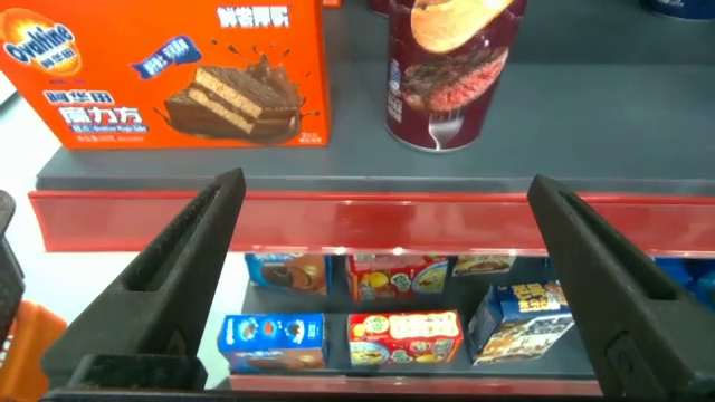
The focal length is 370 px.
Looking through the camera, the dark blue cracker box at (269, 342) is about 45.6 centimeters away.
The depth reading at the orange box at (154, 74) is 19.7 centimeters.
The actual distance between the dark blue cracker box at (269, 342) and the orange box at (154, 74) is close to 35.5 centimeters.
